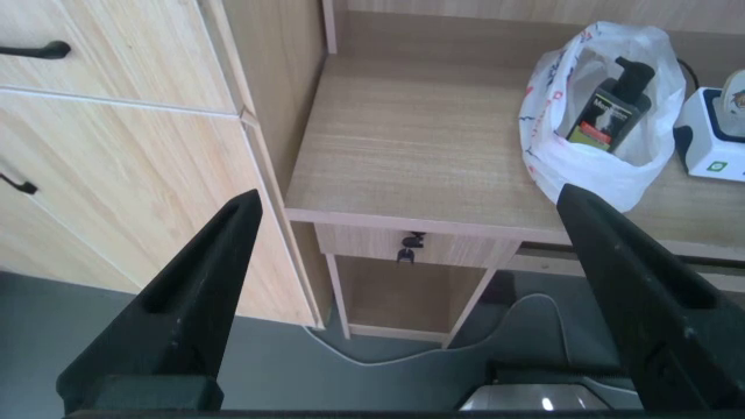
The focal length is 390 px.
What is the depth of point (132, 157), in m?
0.497
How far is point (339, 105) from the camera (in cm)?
56.5
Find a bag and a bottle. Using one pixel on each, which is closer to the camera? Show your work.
Bag: pixel (617, 175), depth ≈ 40.2 cm
Bottle: pixel (617, 106), depth ≈ 44.8 cm
Depths: 40.2 < 44.8
Closer: bag
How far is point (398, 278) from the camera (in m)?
1.021
